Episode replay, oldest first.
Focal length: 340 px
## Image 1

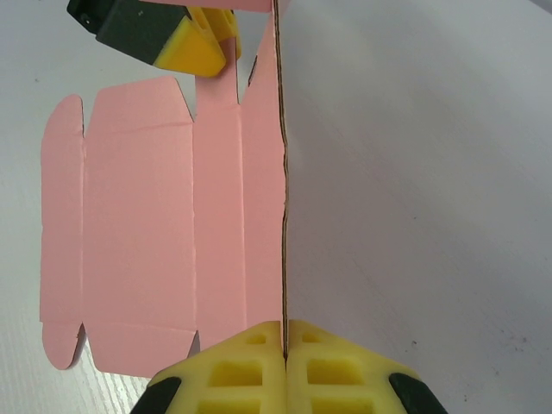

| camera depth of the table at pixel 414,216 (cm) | 26.5 |
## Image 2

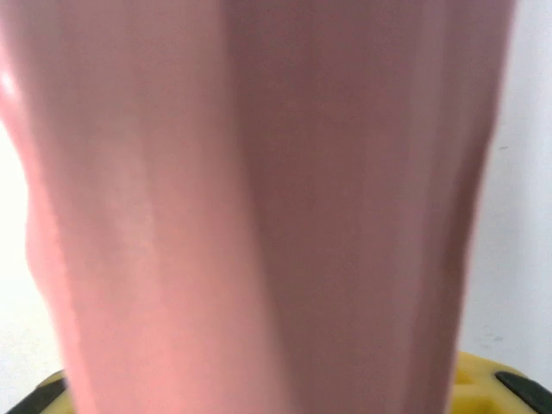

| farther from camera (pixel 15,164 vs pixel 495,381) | pixel 15,164 |
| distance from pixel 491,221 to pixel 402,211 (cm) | 5.1 |
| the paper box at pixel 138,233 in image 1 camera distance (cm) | 24.8 |
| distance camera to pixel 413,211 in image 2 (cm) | 14.8 |
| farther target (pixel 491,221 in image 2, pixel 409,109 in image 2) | pixel 491,221 in image 2 |
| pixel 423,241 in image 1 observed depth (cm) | 25.6 |
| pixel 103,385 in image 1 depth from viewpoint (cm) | 23.7 |
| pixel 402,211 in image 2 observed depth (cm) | 14.7 |
